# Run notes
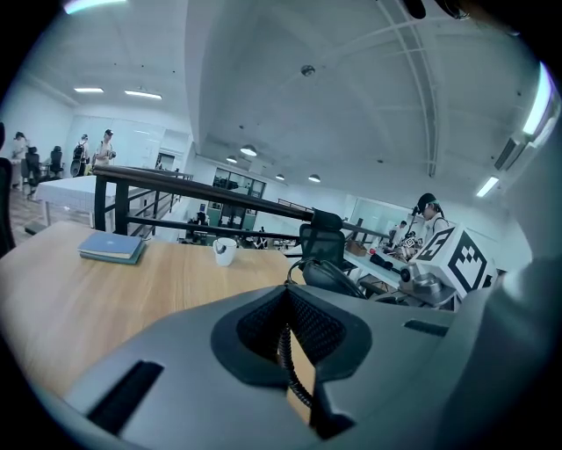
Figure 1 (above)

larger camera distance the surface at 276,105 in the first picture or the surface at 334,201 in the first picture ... surface at 334,201 in the first picture
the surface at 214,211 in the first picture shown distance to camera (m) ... 6.03
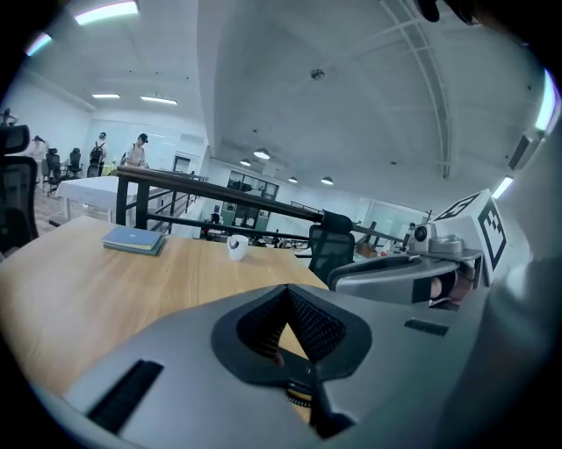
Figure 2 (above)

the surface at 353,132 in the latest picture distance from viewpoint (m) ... 2.77
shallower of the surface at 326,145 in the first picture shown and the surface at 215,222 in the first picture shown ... surface at 326,145 in the first picture shown
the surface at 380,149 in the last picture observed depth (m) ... 2.89
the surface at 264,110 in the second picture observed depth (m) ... 2.77
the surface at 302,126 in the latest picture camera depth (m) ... 3.16
